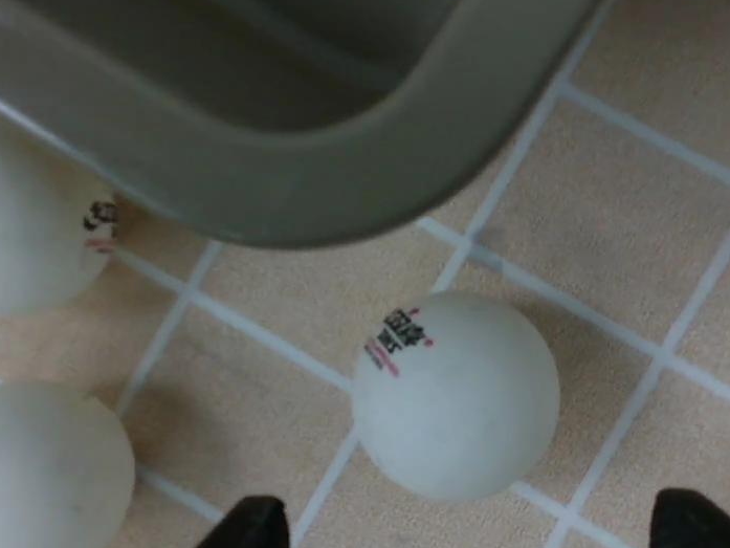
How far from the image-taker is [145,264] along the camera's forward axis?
215 mm

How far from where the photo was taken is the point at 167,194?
12.1 cm

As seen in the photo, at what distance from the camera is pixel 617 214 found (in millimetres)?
199

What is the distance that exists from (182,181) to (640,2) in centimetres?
12.3

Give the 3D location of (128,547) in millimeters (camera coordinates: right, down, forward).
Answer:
(-52, 60, 212)

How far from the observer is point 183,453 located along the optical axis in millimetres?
211

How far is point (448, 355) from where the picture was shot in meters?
0.166

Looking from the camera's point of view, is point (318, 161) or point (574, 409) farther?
point (574, 409)

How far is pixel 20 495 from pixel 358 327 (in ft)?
0.241

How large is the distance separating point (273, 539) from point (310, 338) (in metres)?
0.101

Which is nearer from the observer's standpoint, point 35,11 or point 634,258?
point 35,11

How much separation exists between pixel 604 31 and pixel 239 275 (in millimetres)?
95

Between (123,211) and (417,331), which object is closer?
(417,331)

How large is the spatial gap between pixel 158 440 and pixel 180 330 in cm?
2.5

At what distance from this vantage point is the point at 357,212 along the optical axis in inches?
4.57

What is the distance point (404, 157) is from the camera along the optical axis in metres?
0.115

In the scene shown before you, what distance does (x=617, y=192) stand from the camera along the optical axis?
0.199m

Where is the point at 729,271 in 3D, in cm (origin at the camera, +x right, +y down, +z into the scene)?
(7.6, -0.1, 19.4)

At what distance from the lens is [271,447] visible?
20.8 centimetres

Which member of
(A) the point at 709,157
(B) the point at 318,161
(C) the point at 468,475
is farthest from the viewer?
(A) the point at 709,157

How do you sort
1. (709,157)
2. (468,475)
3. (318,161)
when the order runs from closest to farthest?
1. (318,161)
2. (468,475)
3. (709,157)

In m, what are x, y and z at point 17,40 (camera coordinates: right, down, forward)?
(-0.043, -0.029, 0.125)

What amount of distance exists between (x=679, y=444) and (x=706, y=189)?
2.13 inches
